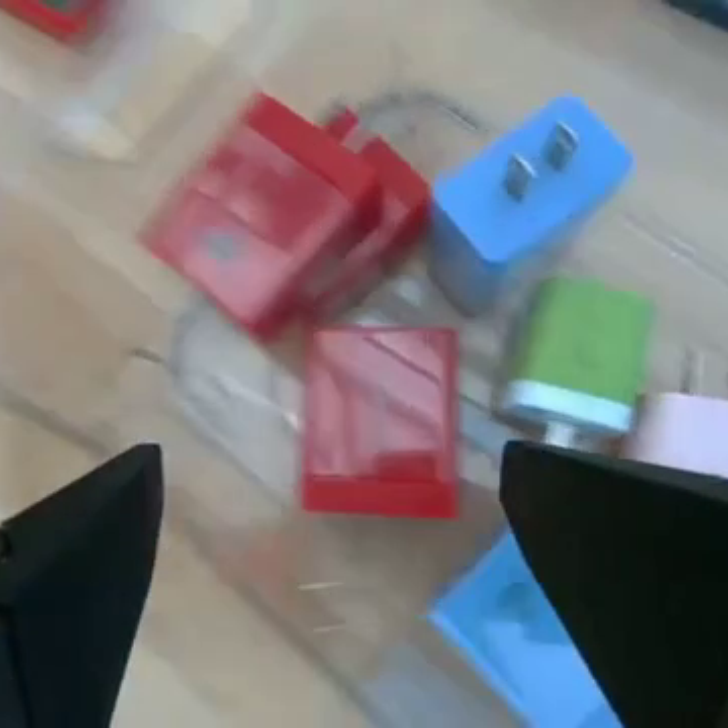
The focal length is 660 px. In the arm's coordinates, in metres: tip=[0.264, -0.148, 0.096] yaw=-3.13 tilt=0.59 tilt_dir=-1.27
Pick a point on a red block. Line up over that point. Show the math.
Red block: pixel (383, 401)
Going straight down, the gripper lands at: (368, 482)
Offset right in the image ≈ 0.005 m
Offset up in the image ≈ 0.023 m
Image right, in the arm's axes = (cos(yaw), sin(yaw)) = (cos(-3.13), sin(-3.13)) = (-1.000, -0.012)
Image up, in the arm's axes = (-sin(yaw), cos(yaw)) = (0.012, -1.000)
Move = offset right · image right + offset up · image up = 0.005 · (-1.000, -0.012) + 0.023 · (0.012, -1.000) = (-0.005, -0.023) m
Target = tip + move = (0.264, -0.148) + (-0.005, -0.023) = (0.259, -0.171) m
Length of the move = √((-0.005)² + (-0.023)²) = 0.024 m
Lined up already (within 0.02 m)? 0.024 ≥ 0.02, so no
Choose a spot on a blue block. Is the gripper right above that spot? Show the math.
Blue block: pixel (494, 229)
Going straight down, the gripper lands at: (368, 482)
Offset right in the image ≈ 0.035 m
Offset up in the image ≈ 0.063 m
Image right, in the arm's axes = (cos(yaw), sin(yaw)) = (cos(-3.13), sin(-3.13)) = (-1.000, -0.012)
Image up, in the arm's axes = (-sin(yaw), cos(yaw)) = (0.012, -1.000)
Move = offset right · image right + offset up · image up = 0.035 · (-1.000, -0.012) + 0.063 · (0.012, -1.000) = (-0.034, -0.063) m
Target = tip + move = (0.264, -0.148) + (-0.034, -0.063) = (0.230, -0.211) m
Length of the move = √((-0.034)² + (-0.063)²) = 0.072 m
Lined up (within 0.02 m)? 0.072 ≥ 0.02, so no
